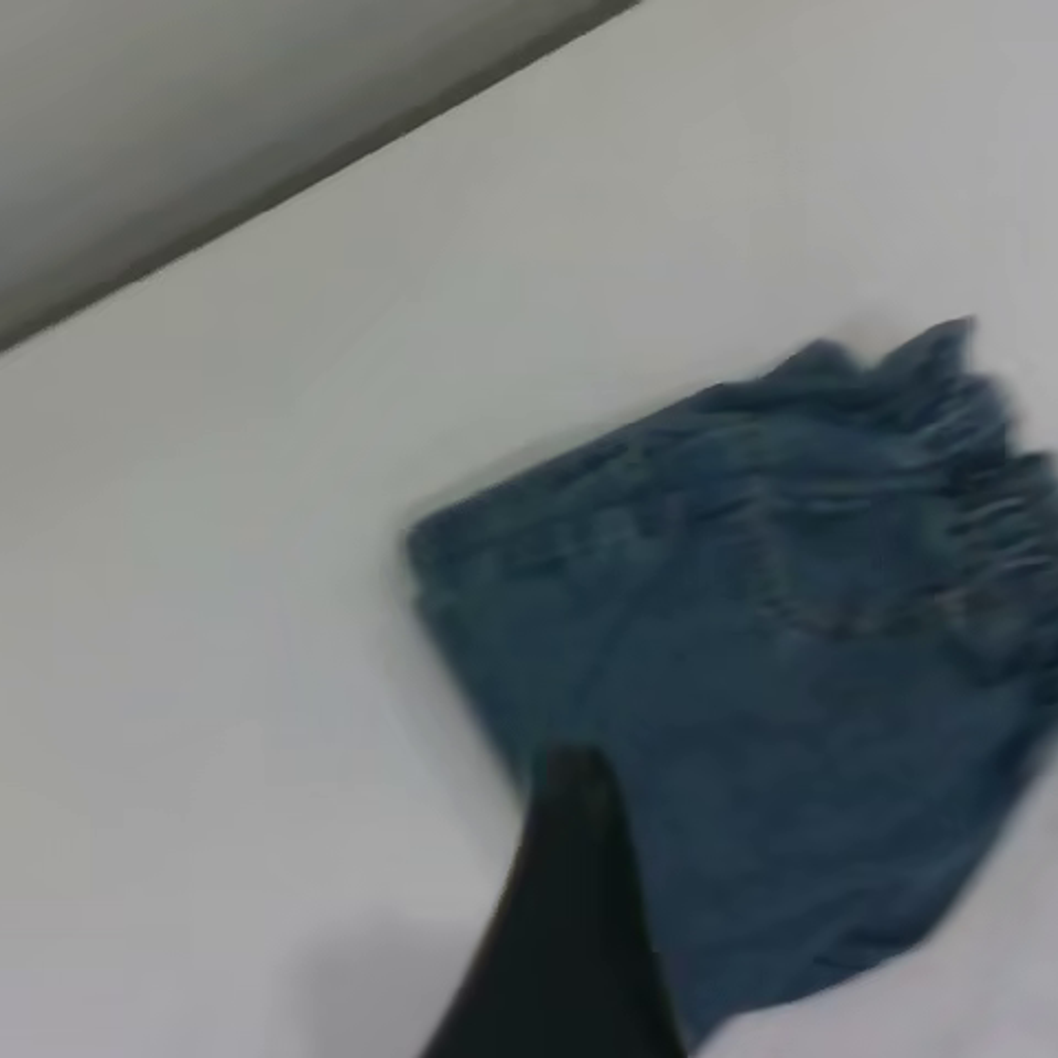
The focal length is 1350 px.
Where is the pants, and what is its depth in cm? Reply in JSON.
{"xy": [779, 664], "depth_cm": 55.0}
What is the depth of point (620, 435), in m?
0.585
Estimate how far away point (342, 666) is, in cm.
60.6
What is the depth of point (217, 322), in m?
0.655
